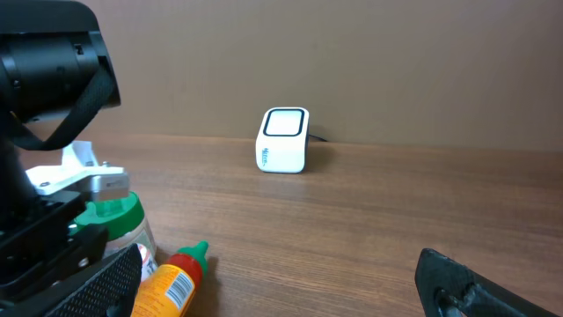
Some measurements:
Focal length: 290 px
Input: How far to the left or right of where the gripper is pointing is the ribbed green nozzle @ [196, 251]?
Output: 0.092 metres to the left
Input: How far in the gripper's pointing direction does the ribbed green nozzle @ [196, 251] lie beyond the fingertips?
Output: 0.171 metres
